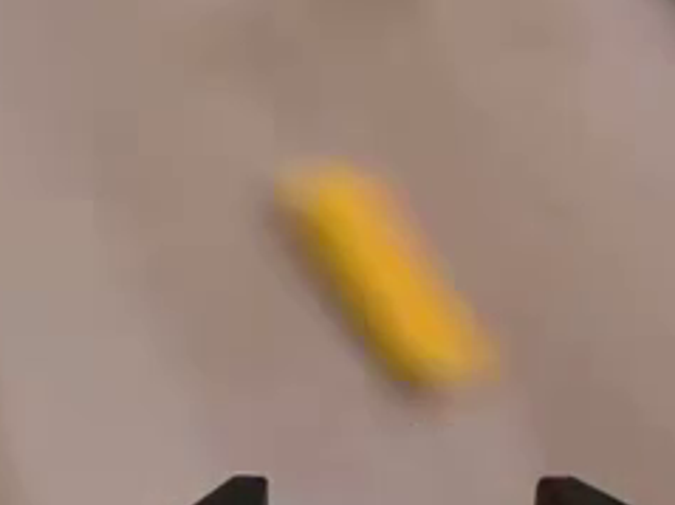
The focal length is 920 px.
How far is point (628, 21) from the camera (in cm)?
35.2
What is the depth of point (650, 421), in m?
0.28
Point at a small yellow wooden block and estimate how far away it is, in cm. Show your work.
Location: (405, 306)
Edge pixels: (312, 169), (456, 382)
Size in pixels = √((456 - 312)² + (382 - 169)²) = 257 px
Physical size ≈ 8.0 cm
Distance = focal length × physical size / size in pixels = 920 × 8.0 / 257 = 28.6 cm
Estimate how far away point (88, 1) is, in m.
0.31
